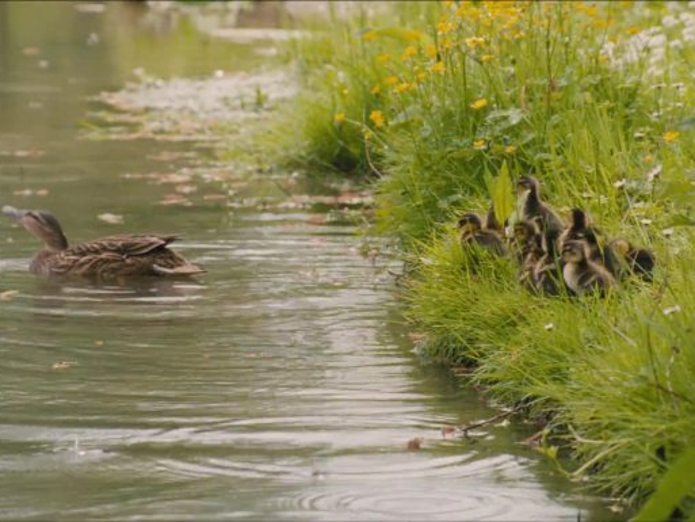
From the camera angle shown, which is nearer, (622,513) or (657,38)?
(622,513)

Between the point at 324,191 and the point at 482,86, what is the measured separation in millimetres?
6468

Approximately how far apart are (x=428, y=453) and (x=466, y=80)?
6852 mm

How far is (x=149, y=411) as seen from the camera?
560 inches

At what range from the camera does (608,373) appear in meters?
12.5

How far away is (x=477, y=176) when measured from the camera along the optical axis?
19029 millimetres

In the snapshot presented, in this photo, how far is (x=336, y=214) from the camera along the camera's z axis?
24.1 m

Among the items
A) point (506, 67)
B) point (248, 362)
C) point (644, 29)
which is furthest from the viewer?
point (644, 29)

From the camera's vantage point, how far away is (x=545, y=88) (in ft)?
62.9

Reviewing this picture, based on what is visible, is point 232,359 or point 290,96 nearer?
point 232,359

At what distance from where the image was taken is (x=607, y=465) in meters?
12.0

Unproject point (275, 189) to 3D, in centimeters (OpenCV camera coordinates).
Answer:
(-56, -56, 2653)

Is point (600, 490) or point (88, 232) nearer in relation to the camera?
point (600, 490)

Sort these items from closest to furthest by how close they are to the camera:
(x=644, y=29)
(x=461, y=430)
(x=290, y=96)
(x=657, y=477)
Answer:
(x=657, y=477)
(x=461, y=430)
(x=644, y=29)
(x=290, y=96)

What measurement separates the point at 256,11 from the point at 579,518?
5483 centimetres

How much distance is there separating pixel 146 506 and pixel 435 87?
8643 millimetres

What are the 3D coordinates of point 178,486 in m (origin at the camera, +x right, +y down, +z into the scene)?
(-0.60, 0.80, 12.10)

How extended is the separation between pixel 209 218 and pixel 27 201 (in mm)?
2063

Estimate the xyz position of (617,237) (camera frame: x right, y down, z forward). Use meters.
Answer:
(1.22, -0.10, 15.39)

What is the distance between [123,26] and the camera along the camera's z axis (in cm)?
5826

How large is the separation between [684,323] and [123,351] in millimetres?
4846

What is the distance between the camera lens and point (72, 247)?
2066 centimetres

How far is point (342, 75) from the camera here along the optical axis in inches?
1101
